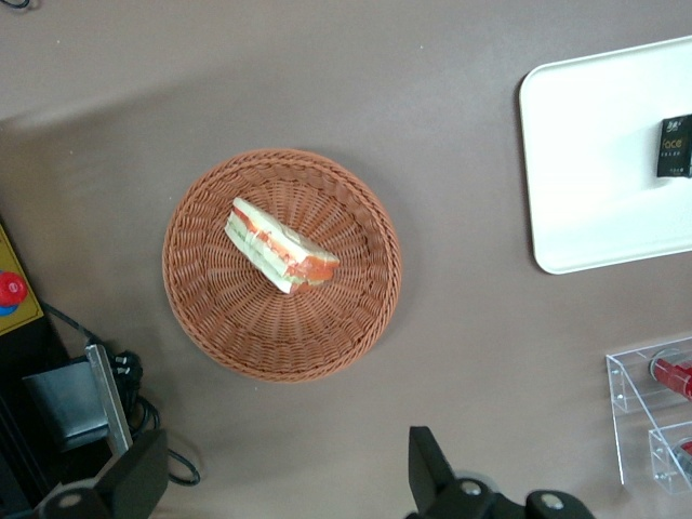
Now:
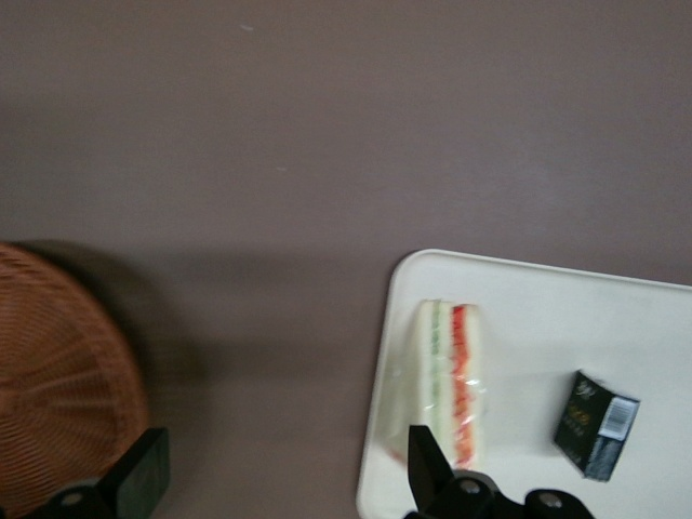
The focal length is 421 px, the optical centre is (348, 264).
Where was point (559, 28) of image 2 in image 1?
out of view
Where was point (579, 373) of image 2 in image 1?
[664, 121]
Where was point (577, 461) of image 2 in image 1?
[680, 171]
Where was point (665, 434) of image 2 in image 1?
out of view
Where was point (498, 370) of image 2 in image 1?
[607, 138]
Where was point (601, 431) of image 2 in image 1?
out of view
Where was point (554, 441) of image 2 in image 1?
[657, 175]
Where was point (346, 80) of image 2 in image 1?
out of view
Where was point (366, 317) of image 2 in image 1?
[506, 131]
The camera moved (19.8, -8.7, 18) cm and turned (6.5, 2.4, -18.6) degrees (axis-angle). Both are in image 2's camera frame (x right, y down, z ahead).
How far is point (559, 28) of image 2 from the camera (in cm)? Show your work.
Same point in image 1: out of view, so can't triangulate
Depth ≈ 35.4 cm
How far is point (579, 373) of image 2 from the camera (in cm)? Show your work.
Same point in image 1: (664, 121)
Lens distortion: small
With the camera's turn undone = (664, 121) rotated by (-6.5, -2.4, 18.6) degrees = (652, 274)
Disparity in y = 274 − 373 = -99 px
Pixels from centre = 274 − 264 = 10 px
Depth = (focal length × move down − pixels from centre × move ahead) / disparity = (421 × (-8.7) − 10 × 18) / (-99) = (-3662.7 − 180) / (-99) = -3842.7 / (-99) = 38.8 cm
